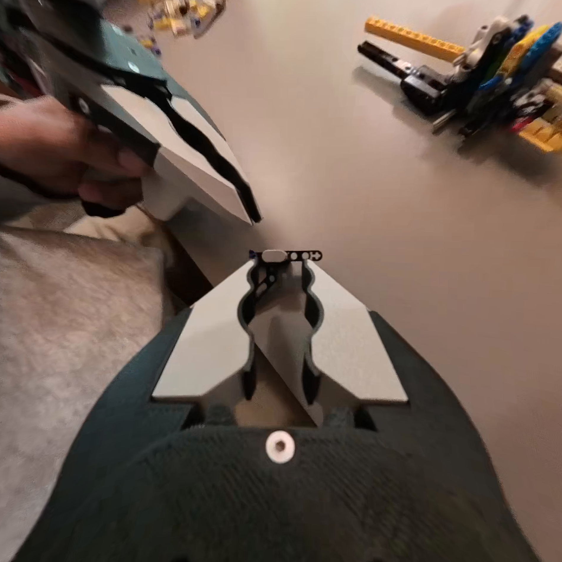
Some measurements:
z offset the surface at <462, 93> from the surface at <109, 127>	7.0 cm.
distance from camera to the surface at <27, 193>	17.6 cm.
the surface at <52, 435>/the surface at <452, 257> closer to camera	The surface at <52, 435>.
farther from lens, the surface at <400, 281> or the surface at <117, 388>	The surface at <400, 281>.
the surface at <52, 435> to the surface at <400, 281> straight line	23.5 cm.
